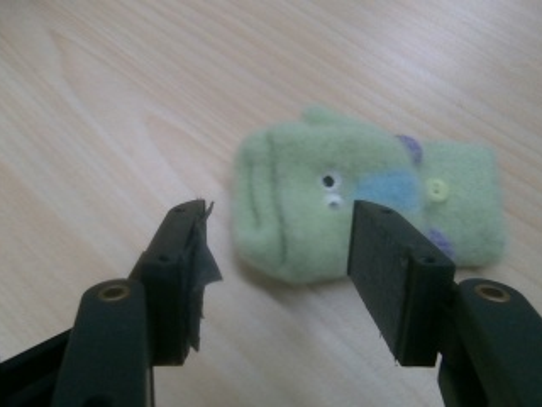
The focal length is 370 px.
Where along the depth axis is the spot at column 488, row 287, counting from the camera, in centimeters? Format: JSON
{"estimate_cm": 7.3}

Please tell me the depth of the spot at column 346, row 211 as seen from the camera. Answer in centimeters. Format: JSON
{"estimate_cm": 15.8}

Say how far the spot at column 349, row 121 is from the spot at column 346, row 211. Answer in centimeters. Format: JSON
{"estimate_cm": 5.4}

